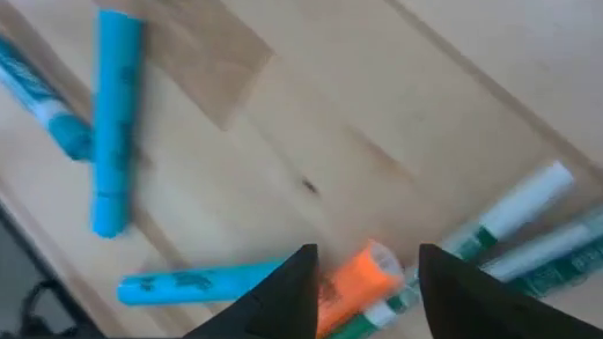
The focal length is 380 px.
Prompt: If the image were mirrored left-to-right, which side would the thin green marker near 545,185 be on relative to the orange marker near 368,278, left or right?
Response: Left.

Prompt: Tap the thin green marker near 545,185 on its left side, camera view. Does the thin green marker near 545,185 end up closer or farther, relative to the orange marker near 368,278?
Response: Farther.

